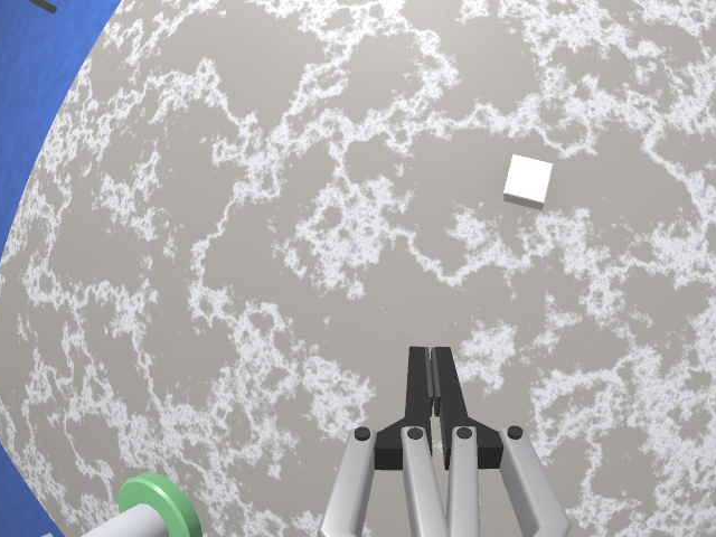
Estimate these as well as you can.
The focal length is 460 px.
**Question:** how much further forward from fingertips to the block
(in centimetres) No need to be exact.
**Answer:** Approximately 11 cm

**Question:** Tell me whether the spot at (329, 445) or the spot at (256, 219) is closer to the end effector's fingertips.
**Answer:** The spot at (329, 445)

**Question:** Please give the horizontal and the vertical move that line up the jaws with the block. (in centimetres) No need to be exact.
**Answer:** Right by 6 cm and up by 4 cm

